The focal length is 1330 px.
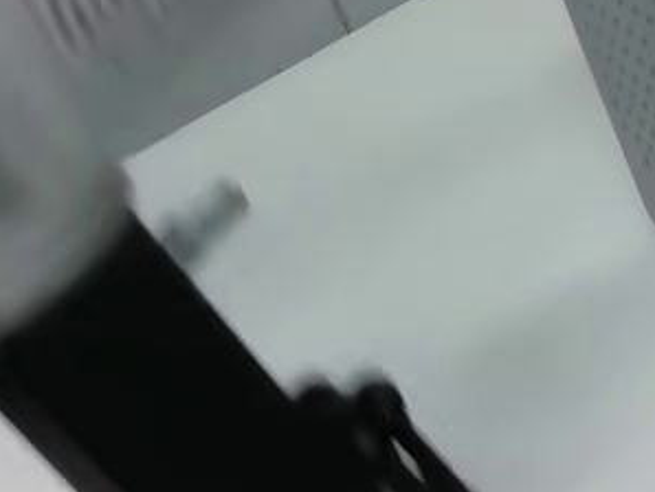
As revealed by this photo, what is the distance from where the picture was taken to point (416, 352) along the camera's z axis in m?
0.505

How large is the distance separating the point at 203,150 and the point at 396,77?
11.7cm

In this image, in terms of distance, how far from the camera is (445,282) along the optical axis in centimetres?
53.2

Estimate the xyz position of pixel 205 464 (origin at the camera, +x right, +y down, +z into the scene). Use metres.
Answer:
(-0.027, 0.048, 0.293)

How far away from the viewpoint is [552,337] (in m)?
0.477

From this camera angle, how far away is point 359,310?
1.781ft

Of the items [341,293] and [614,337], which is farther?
[341,293]

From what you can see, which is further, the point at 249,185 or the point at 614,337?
the point at 249,185

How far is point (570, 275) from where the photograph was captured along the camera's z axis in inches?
19.73

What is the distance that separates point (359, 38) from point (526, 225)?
26.7 centimetres

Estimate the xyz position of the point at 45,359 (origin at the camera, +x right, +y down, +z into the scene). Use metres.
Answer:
(-0.059, 0.024, 0.277)

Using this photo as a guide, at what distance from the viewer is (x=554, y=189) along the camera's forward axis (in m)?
0.553

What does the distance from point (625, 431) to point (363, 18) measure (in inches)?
18.39

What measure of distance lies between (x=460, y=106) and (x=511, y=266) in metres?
0.149

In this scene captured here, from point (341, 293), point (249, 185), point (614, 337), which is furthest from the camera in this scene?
point (249, 185)

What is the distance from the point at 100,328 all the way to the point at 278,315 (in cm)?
28.7

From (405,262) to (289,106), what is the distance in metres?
0.206

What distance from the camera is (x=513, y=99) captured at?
0.631 meters

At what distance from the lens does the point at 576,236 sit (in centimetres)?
52.1

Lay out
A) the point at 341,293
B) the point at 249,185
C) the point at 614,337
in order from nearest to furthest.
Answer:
the point at 614,337 → the point at 341,293 → the point at 249,185

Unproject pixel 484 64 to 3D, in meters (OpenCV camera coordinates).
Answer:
(0.080, -0.092, 0.674)

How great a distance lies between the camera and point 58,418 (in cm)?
28.0
